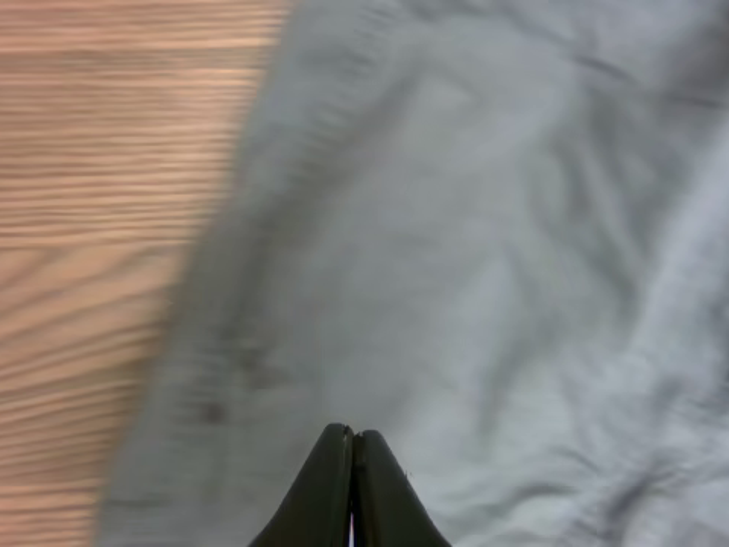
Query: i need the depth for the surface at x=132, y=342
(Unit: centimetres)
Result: Approx. 24.5 cm
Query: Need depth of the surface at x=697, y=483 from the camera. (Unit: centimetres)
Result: Approx. 28.4 cm
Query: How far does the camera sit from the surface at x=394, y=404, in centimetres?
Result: Approx. 26.1 cm
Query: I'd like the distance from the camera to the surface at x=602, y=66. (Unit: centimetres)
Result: Approx. 24.8 cm
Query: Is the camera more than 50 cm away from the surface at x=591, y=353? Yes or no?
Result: No
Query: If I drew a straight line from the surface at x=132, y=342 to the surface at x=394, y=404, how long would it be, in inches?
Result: Approx. 5.4 in
